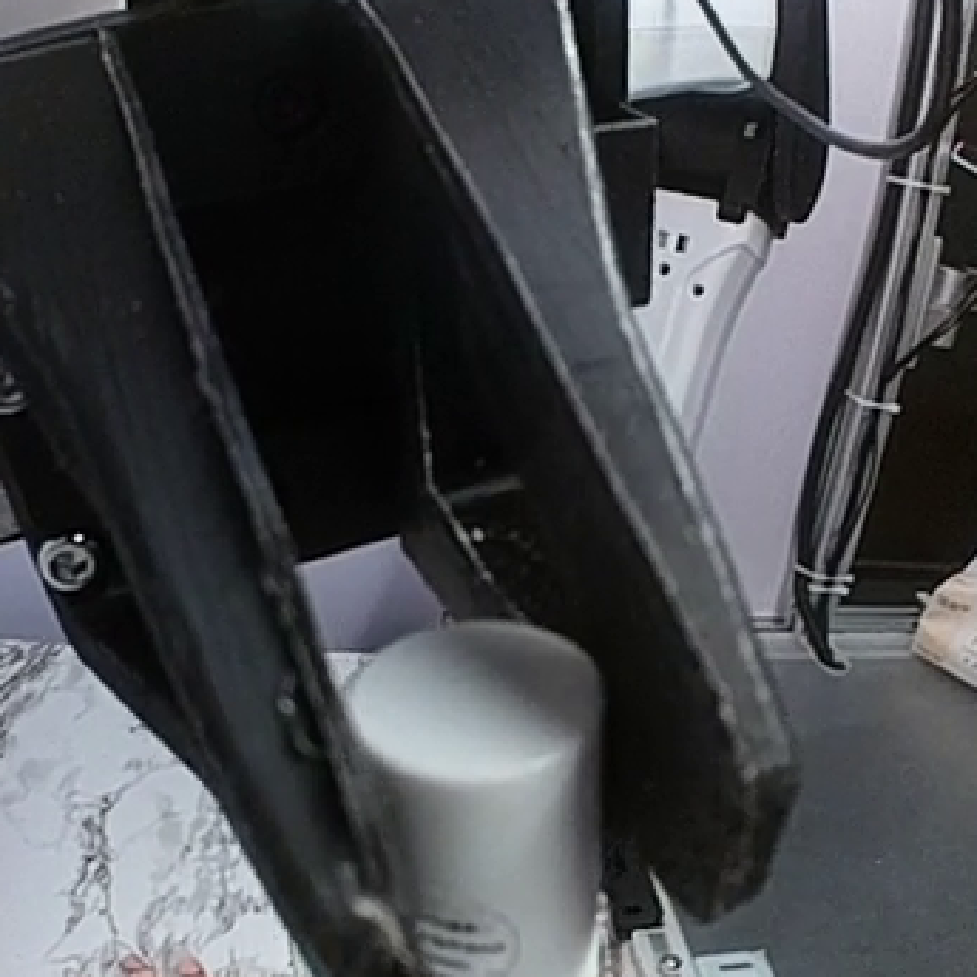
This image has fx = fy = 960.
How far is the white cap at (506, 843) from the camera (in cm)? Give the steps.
Real size ≈ 1.3 cm
Edge pixels: (396, 867), (599, 823)
Size in pixels = √((599 − 396)² + (867 − 823)²) = 208 px
Distance = focal length × real size / size in pixels = 960 × 1.3 / 208 = 6.0 cm
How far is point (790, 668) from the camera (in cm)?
69.3
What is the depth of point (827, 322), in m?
0.66
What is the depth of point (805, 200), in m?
0.39
